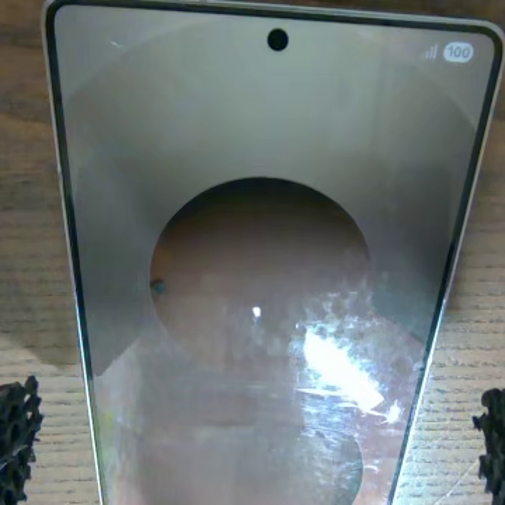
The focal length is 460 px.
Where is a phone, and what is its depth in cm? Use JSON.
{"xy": [271, 126], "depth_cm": 8.6}
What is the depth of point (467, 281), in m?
0.106
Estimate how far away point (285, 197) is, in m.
0.092
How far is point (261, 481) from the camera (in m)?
0.124
